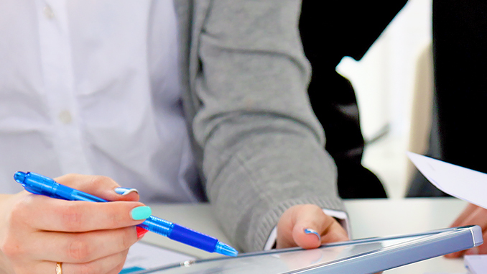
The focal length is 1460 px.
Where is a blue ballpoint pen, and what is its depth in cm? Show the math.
Position in the image: (150, 223)
Opposite edges: (16, 174), (235, 254)
Apparent size = √((235 - 16)² + (254 - 174)²) = 233 px
Physical size ≈ 11.8 cm
Depth = focal length · physical size / apparent size = 1460 · 11.8 / 233 = 73.9 cm
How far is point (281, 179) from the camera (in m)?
0.945
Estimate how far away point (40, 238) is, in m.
0.712
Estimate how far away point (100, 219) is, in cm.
70.0
